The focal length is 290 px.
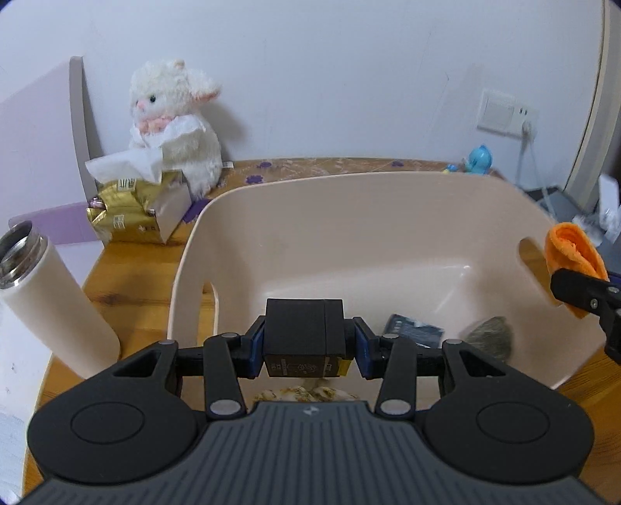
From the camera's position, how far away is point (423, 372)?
92 mm

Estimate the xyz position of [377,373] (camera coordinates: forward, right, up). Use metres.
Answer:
(0.103, 0.025, -0.046)

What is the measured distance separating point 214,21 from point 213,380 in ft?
1.662

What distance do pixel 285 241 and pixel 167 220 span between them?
0.632ft

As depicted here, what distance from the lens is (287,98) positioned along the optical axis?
44.8 cm

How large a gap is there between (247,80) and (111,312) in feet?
1.337

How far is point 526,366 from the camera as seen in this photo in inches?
7.98

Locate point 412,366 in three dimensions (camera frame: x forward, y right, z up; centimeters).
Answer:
(8.0, 3.0, -3.4)

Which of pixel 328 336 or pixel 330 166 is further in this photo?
pixel 330 166

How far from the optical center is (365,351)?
0.112 m

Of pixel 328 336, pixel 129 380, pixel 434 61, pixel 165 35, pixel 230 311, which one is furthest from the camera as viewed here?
pixel 434 61

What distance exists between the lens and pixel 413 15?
0.343 meters

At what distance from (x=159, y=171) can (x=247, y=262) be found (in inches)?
7.75

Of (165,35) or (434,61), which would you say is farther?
(434,61)

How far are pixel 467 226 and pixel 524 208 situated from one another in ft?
0.228

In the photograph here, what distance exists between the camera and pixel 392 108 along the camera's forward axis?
46.8 cm

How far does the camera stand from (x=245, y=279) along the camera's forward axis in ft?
0.877

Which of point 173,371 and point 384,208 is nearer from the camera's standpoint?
point 173,371

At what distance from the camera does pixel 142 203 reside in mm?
323

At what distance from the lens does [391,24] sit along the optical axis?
0.359 meters

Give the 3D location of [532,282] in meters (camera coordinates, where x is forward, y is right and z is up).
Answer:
(0.222, 0.213, -0.027)

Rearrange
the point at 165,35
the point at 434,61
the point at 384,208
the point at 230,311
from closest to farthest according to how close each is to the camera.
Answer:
1. the point at 230,311
2. the point at 384,208
3. the point at 165,35
4. the point at 434,61

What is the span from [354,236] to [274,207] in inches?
3.23
